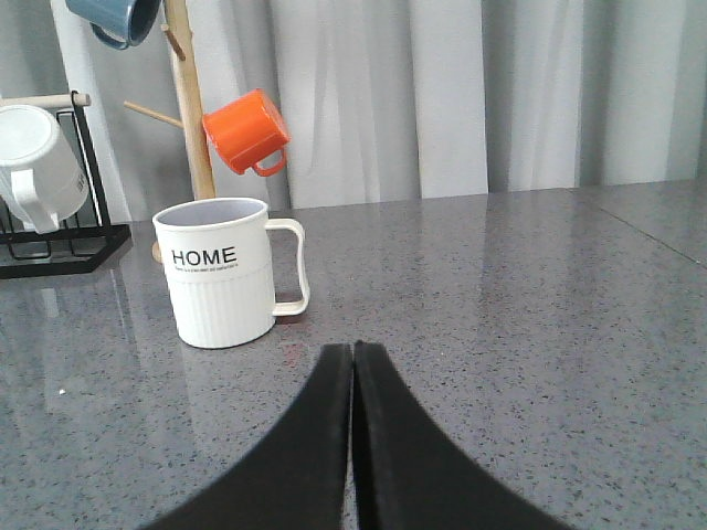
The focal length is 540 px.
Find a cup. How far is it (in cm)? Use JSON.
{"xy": [214, 243], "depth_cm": 37.3}
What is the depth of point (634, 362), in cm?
35.3
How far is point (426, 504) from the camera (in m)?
0.060
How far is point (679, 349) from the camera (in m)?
0.364
